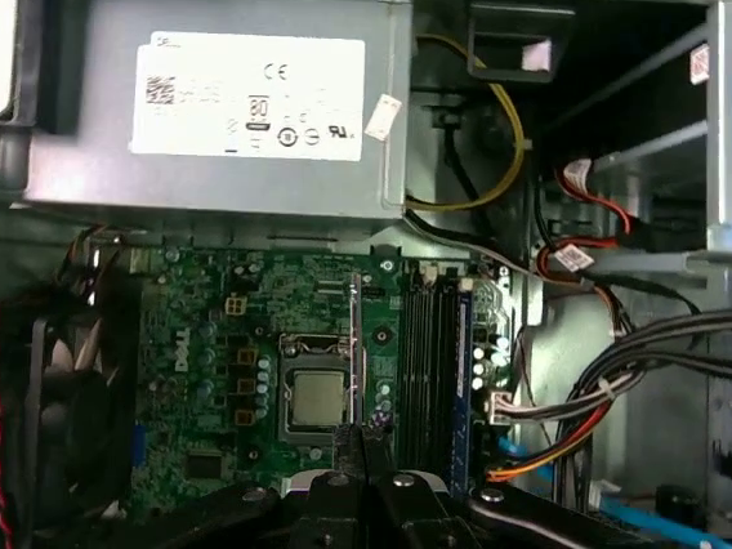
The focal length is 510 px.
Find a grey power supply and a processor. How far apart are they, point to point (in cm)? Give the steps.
Grey power supply: at (215, 97), depth ≈ 17.5 cm
Processor: at (315, 398), depth ≈ 30.6 cm
Gap across the image ≈ 14.5 cm
Depth gap = 30.6 - 17.5 = 13.1 cm
Distance = sqrt(gap across the image^2 + depth gap^2) = sqrt(14.5^2 + 13.1^2) = 19.5 cm
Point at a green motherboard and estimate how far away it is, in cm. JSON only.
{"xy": [196, 318], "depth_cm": 31.2}
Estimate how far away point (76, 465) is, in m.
0.209
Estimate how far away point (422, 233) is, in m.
0.324
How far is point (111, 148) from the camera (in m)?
0.174
